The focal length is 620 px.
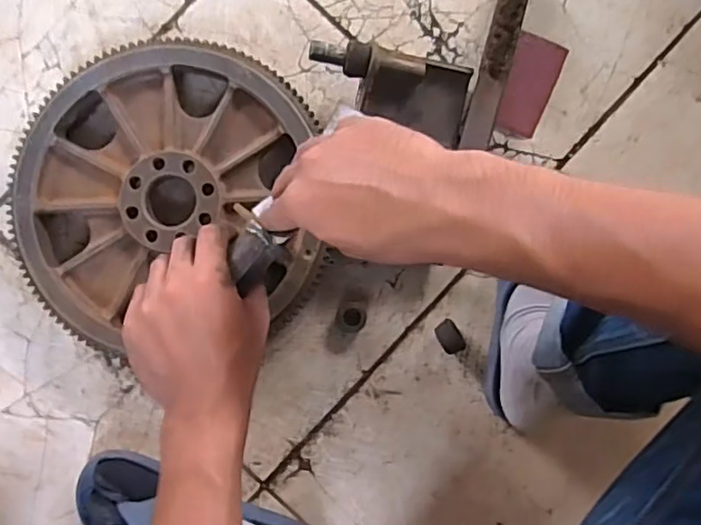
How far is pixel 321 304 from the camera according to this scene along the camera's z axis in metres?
0.649

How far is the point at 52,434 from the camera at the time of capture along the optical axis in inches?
25.70

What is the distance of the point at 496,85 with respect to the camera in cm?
62.6

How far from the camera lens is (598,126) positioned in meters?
0.651

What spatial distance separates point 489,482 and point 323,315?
0.245m

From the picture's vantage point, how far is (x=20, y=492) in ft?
2.173

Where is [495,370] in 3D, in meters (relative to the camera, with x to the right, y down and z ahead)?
(0.143, 0.107, 0.617)

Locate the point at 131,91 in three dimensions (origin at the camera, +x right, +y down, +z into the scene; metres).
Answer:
(-0.216, -0.170, 0.617)

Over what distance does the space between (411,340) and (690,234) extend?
436 millimetres

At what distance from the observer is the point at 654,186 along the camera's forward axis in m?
0.645

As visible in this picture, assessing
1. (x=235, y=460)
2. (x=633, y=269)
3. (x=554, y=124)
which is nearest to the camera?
(x=633, y=269)

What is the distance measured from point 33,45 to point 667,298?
67.0cm

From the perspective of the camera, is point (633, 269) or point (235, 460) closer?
point (633, 269)

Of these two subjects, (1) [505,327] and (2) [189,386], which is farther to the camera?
(1) [505,327]

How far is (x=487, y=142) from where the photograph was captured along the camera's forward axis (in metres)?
0.634

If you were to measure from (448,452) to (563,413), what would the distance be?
167 mm

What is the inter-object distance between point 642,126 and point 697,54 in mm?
93

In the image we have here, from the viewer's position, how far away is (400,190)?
0.291m

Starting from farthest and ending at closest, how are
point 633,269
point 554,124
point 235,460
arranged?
point 554,124 > point 235,460 > point 633,269

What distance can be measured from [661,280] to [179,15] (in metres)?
0.582

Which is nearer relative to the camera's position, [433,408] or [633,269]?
[633,269]

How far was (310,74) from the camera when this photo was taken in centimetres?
65.5

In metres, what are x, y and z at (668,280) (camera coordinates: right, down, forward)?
(0.116, 0.007, 0.228)
